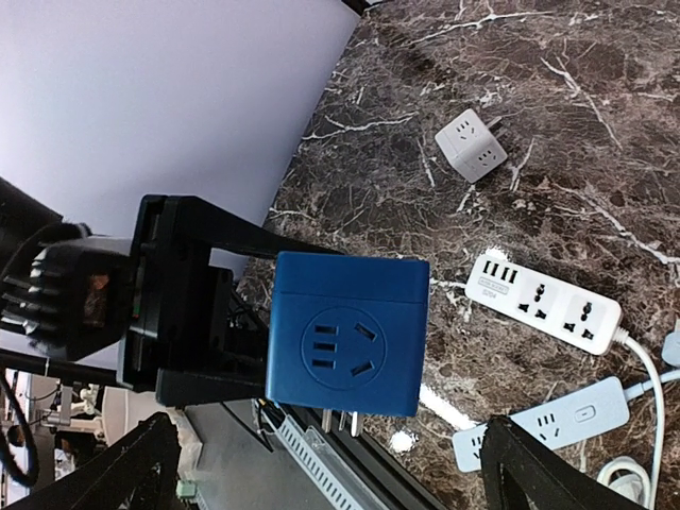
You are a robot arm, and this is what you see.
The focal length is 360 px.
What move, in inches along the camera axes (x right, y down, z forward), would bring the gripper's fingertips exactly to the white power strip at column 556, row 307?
(7.9, -0.2, 7.3)
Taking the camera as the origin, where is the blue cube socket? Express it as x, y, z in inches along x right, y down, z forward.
(0.3, 1.0, 5.2)
